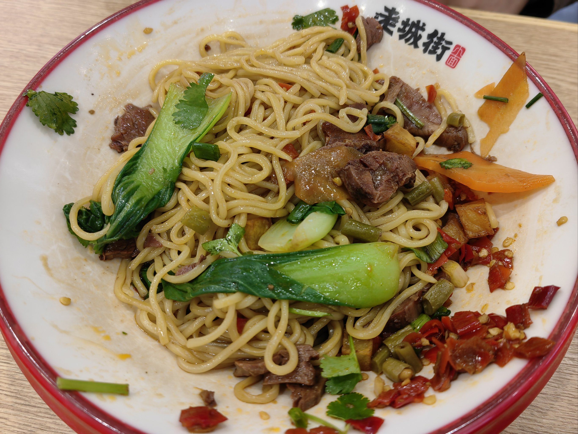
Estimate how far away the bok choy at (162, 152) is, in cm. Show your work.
Edge pixels: (207, 74), (97, 249)
Real span: about 9.2 cm
Span in pixels = sqrt((207 - 97)^2 + (249 - 74)^2) = 207 px
Focal length: about 450 px
Distance from the camera = focal length * real span / span in pixels = 450 * 9.2 / 207 = 20.0 cm
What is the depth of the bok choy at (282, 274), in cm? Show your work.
Edge pixels: (162, 287), (400, 271)
Real span: about 8.8 cm
Span in pixels = sqrt((400 - 162)^2 + (287 - 271)^2) = 239 px
Distance from the camera = focal length * real span / span in pixels = 450 * 8.8 / 239 = 16.6 cm
